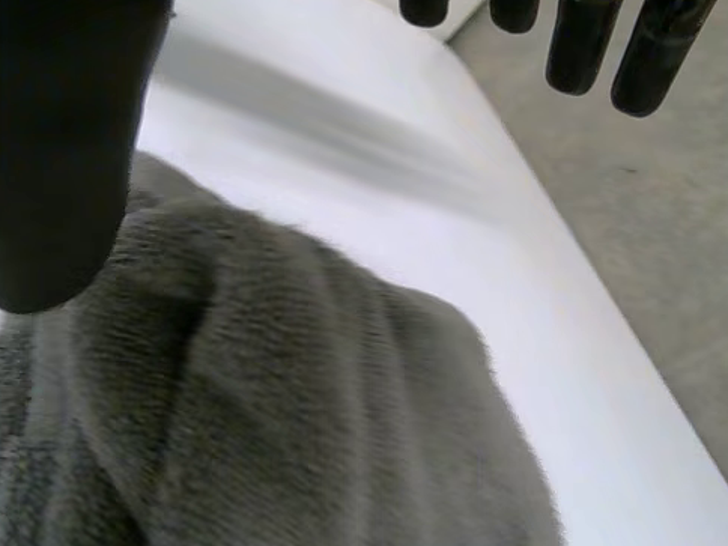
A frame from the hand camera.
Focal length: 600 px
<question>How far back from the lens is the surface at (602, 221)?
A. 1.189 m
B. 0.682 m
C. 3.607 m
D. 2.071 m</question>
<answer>B.</answer>
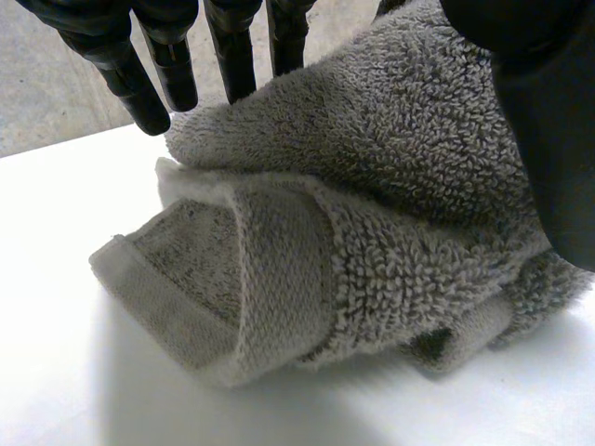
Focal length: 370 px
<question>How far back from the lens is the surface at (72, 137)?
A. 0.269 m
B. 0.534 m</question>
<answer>B.</answer>
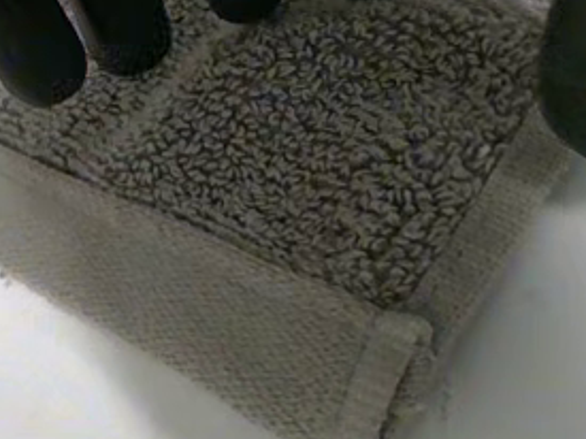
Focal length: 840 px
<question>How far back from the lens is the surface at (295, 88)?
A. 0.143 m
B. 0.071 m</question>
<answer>A.</answer>
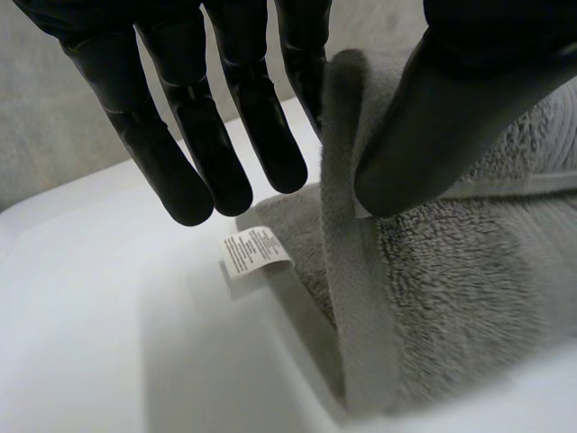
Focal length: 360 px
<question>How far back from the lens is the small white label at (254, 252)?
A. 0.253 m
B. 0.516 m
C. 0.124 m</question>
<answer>A.</answer>
